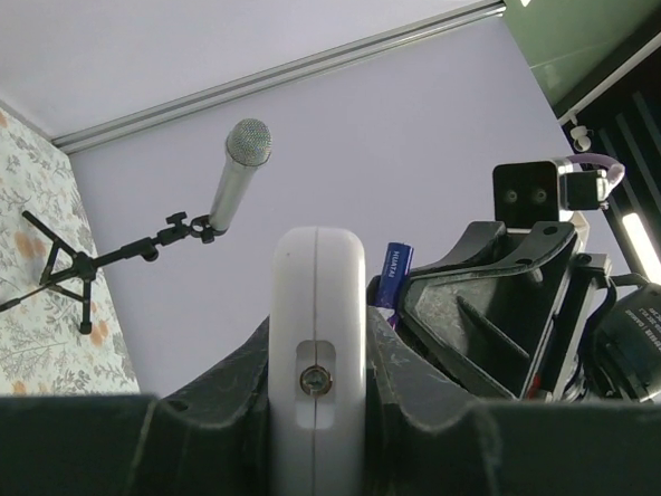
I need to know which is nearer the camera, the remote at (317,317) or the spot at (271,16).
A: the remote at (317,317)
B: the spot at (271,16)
A
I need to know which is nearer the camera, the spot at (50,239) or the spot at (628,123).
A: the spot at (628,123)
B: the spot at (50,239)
B
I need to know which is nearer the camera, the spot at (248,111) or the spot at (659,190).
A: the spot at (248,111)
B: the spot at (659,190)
A
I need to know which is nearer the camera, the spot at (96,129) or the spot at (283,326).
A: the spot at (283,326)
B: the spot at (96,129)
A
